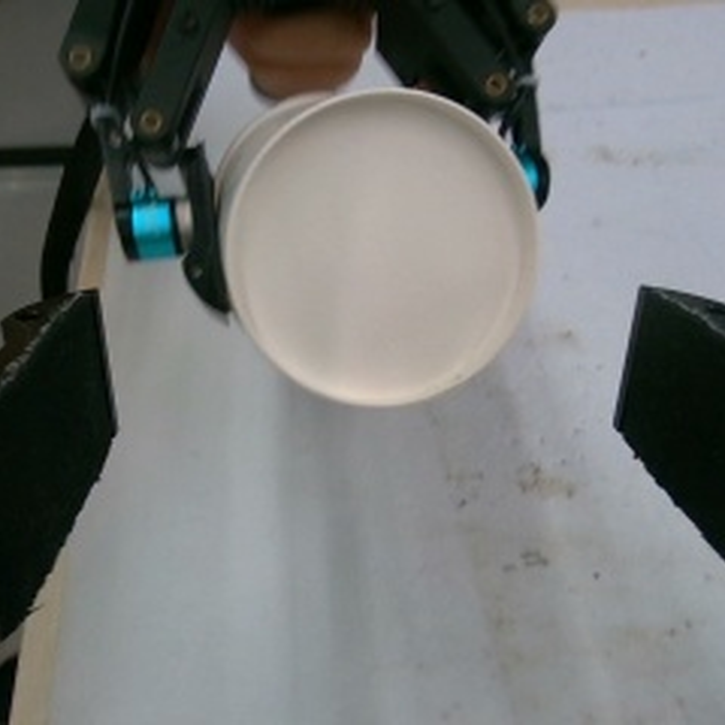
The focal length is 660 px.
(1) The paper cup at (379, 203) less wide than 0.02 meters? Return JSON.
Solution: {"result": false}
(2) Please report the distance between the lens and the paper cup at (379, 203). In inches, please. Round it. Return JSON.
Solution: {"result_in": 5}
